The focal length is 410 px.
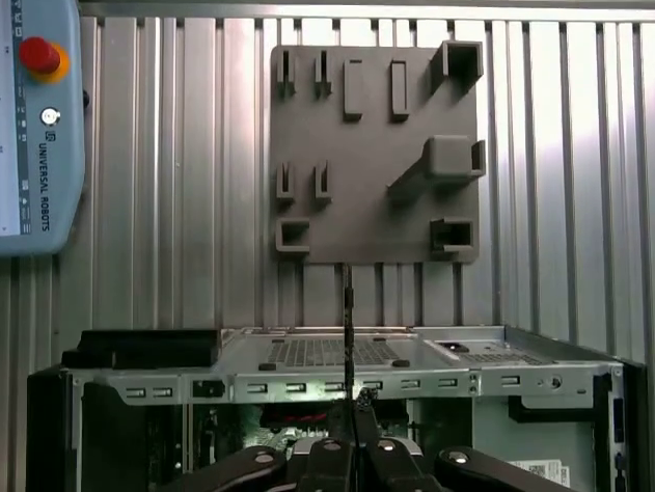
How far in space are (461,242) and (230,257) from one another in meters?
0.222

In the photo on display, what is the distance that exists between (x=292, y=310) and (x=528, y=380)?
0.225 m

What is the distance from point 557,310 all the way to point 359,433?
36.3cm

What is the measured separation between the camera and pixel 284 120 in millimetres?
408

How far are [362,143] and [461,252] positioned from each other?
0.478ft

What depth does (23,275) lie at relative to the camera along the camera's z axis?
0.394 metres

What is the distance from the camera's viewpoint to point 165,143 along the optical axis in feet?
1.335

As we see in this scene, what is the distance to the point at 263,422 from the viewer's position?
244 millimetres

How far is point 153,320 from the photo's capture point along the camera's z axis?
398 mm

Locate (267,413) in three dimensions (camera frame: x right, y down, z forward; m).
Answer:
(-0.036, 0.101, 0.246)

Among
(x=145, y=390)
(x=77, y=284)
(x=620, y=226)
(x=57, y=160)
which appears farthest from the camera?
(x=620, y=226)

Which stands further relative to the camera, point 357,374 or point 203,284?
point 203,284

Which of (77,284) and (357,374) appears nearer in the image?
(357,374)

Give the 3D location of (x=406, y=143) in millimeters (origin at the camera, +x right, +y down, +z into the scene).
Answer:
(78, -101, 410)

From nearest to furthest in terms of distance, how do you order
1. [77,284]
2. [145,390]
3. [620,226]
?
[145,390]
[77,284]
[620,226]

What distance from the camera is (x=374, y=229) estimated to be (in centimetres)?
40.7

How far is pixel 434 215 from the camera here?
40.9cm

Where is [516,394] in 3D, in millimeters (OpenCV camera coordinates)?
(111, 88, 240)

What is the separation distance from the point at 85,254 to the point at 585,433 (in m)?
0.437

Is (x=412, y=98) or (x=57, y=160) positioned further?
(x=412, y=98)

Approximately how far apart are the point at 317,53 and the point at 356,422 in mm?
371

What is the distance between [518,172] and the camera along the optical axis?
16.62 inches

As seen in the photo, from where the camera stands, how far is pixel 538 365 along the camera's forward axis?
24.3 cm
